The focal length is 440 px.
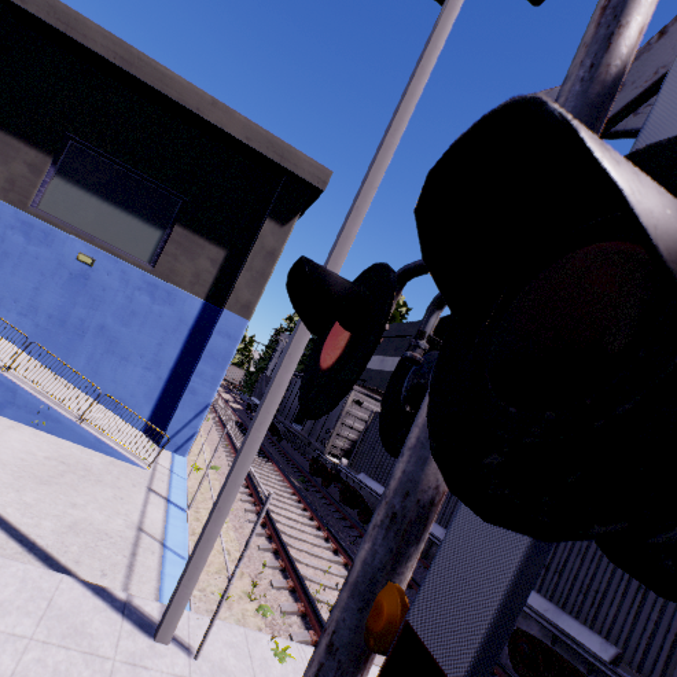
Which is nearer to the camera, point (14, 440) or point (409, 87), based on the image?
point (409, 87)

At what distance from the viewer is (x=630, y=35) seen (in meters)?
1.62

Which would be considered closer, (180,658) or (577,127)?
(577,127)

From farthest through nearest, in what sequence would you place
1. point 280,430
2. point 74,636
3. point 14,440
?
point 280,430 > point 14,440 > point 74,636

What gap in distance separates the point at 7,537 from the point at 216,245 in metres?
11.2

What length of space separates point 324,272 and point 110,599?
5.38m

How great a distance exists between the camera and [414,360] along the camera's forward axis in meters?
2.07

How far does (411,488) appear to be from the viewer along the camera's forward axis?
1.35 metres

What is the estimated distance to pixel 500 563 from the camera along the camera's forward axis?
988 millimetres

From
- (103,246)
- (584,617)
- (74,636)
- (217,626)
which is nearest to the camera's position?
(74,636)

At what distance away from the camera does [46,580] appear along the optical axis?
15.3ft

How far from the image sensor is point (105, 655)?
4004 mm

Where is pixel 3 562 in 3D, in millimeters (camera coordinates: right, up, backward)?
(-3935, -2627, -4622)

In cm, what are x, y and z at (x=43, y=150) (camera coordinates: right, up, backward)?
(-905, 571, -1317)

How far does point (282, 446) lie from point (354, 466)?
10.1 m

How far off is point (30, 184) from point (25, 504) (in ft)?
35.7

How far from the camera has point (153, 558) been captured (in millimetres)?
6542

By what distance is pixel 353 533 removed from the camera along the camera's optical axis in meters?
14.0

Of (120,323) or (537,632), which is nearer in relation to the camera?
(537,632)

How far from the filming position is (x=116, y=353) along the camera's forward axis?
13.7 m

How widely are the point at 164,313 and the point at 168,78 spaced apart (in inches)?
278

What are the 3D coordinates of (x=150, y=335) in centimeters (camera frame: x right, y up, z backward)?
(-625, 7, -1408)

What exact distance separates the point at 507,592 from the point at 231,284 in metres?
14.9
